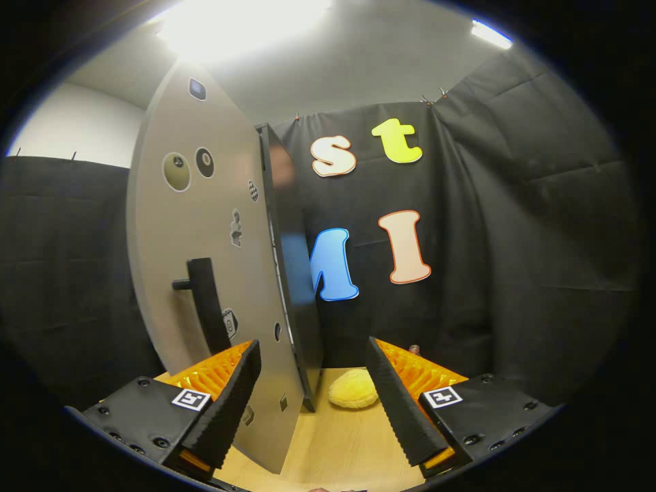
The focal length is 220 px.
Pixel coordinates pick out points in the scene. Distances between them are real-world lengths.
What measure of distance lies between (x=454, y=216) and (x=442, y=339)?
58.0cm

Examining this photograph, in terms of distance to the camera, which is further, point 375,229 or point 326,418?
point 375,229

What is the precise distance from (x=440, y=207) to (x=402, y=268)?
33.1 cm

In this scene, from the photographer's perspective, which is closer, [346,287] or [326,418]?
[326,418]

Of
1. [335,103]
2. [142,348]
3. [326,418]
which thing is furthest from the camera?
[335,103]

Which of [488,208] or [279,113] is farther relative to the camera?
[279,113]

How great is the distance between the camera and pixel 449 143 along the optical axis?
0.800 meters

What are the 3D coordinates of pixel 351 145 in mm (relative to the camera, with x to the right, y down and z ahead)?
(111, -525, 920)

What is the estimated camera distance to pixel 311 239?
2.971 feet

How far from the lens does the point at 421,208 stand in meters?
0.844

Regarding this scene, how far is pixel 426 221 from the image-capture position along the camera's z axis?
0.836 metres

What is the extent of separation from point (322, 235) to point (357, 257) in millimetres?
169

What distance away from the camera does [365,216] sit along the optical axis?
882 millimetres

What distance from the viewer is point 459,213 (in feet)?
2.589

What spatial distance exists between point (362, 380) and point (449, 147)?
1098mm

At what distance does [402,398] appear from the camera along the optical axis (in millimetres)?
71

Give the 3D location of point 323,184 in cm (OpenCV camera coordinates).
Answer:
(-1.7, -29.9, 92.3)

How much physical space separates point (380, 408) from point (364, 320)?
0.422 metres

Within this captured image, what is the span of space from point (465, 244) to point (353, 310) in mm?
547

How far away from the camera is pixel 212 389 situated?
7.2 centimetres

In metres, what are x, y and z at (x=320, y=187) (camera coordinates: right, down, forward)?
(-0.029, -0.285, 0.923)

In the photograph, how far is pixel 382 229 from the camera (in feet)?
2.841

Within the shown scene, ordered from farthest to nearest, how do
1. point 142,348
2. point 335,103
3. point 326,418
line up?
1. point 335,103
2. point 142,348
3. point 326,418
